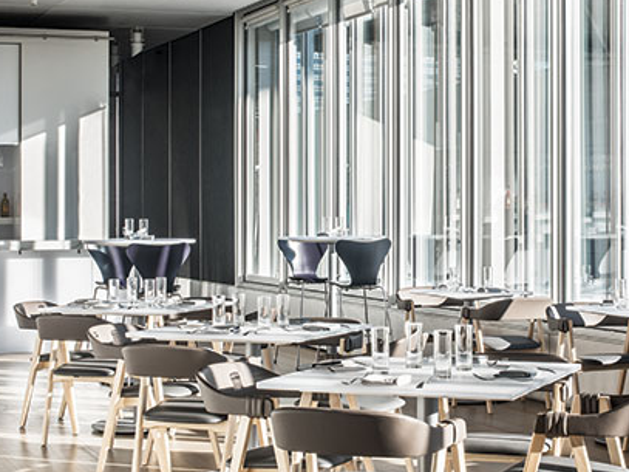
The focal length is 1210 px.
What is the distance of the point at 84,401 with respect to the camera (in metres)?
8.78

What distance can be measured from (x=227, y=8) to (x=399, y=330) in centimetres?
491

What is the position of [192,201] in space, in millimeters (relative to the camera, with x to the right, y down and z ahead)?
(-1560, -435, 15451)

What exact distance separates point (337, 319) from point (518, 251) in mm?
2979

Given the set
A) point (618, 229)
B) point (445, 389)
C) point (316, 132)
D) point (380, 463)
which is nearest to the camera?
point (445, 389)

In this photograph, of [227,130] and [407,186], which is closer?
[407,186]

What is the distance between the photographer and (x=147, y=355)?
5.37 metres

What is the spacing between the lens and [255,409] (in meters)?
4.41

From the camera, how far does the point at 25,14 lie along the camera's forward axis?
1403 cm

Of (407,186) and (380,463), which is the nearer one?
(380,463)

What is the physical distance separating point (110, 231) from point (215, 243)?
10.7ft

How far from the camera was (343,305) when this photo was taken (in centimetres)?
1178

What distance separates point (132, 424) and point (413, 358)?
3.53 meters

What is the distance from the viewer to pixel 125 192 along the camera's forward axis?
17469 mm

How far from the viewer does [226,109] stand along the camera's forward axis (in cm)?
1438

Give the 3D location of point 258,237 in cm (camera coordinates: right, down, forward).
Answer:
(-64, 2, 1394)

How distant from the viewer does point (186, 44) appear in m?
15.6

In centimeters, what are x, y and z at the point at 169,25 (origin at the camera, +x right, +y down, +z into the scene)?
(-181, -262, 1503)

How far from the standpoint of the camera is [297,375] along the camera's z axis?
4.42m

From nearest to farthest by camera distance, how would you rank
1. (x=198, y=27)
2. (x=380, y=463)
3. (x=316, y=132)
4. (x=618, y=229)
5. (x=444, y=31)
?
(x=380, y=463)
(x=618, y=229)
(x=444, y=31)
(x=316, y=132)
(x=198, y=27)

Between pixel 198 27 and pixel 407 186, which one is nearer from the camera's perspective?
pixel 407 186

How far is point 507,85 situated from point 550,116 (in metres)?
0.65

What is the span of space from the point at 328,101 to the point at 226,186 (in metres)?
2.54
